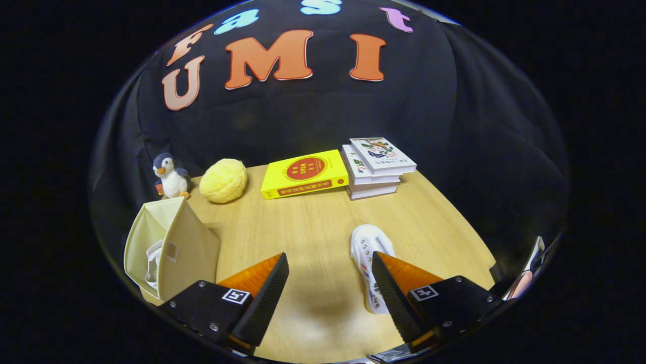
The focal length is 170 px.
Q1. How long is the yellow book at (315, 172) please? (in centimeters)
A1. approximately 27 cm

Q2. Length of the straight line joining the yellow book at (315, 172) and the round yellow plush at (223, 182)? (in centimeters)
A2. approximately 28 cm

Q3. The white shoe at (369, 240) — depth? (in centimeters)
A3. approximately 30 cm

